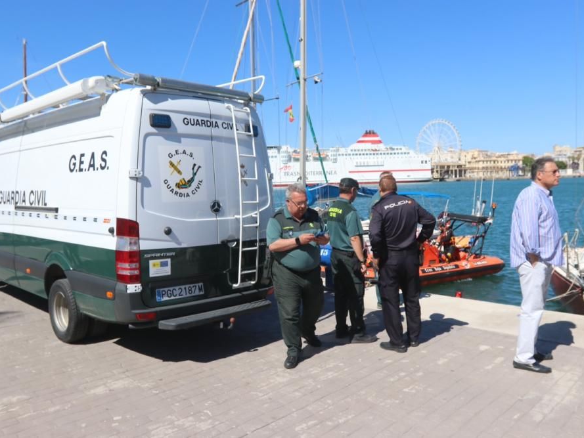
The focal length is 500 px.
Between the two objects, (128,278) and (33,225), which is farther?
(33,225)

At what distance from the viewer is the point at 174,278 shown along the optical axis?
16.2 feet

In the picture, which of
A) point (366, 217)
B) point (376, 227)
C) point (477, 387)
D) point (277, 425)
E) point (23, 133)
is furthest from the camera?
point (366, 217)

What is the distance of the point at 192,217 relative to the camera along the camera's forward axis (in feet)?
16.7

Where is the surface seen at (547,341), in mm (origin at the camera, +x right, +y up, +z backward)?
(2813, -1353, -5524)

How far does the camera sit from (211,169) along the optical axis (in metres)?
5.27

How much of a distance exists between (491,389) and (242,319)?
350cm

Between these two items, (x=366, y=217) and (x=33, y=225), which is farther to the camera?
(x=366, y=217)

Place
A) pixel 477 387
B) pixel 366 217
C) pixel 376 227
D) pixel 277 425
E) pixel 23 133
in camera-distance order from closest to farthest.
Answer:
pixel 277 425 → pixel 477 387 → pixel 376 227 → pixel 23 133 → pixel 366 217

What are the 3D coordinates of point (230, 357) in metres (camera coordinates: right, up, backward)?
(-0.66, -1.47, -5.28)

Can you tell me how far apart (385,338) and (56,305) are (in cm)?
387

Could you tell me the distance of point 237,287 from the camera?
17.7 feet

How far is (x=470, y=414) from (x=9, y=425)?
11.4ft

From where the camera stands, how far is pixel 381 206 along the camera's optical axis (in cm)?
538

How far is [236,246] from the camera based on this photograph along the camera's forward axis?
17.8ft

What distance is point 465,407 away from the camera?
12.9 feet

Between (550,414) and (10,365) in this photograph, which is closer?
(550,414)

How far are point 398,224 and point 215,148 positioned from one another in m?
2.11

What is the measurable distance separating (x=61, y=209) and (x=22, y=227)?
4.41ft

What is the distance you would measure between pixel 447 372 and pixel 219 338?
2683 millimetres

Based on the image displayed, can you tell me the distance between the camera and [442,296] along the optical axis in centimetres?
797

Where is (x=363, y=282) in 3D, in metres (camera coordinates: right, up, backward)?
(0.82, -0.73, -5.72)

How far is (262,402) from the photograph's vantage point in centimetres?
408
